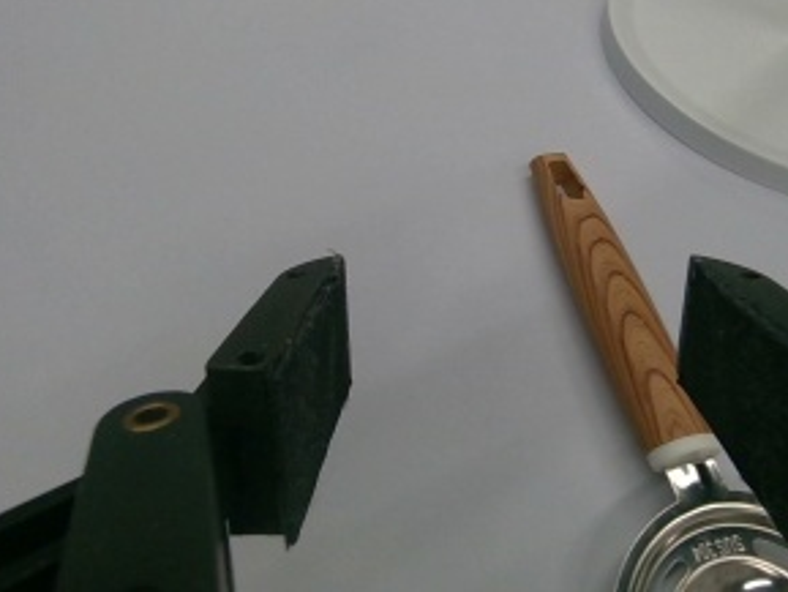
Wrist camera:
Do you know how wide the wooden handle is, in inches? 0.8
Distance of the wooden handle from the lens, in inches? 7.1
